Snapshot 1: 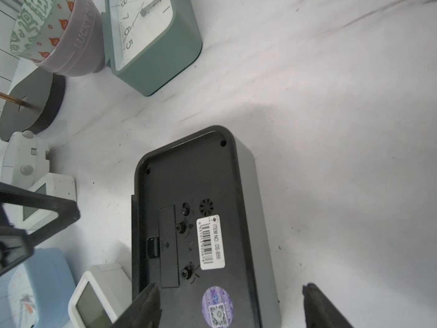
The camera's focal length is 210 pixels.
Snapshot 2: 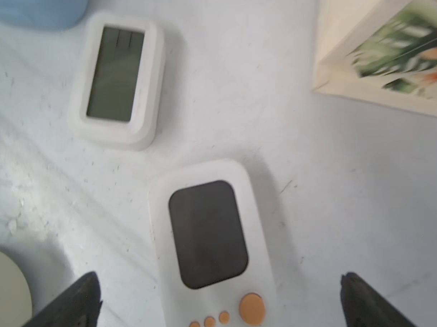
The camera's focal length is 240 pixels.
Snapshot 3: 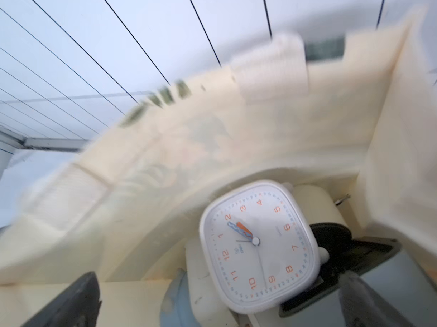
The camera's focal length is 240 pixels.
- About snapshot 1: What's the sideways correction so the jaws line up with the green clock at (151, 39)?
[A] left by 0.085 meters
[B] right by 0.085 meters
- A
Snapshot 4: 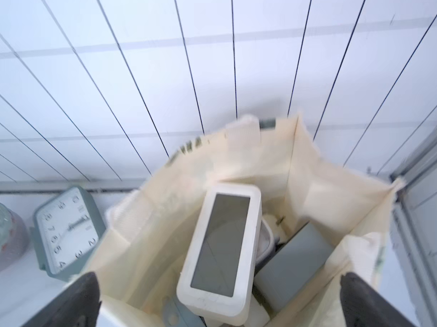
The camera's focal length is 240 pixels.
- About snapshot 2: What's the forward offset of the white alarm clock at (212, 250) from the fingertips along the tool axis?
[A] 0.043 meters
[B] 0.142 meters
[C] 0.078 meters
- A
